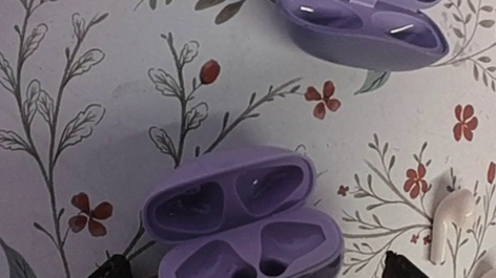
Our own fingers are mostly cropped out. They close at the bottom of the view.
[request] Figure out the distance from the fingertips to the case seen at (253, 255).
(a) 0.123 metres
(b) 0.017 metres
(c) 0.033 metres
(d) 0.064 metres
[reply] (b)
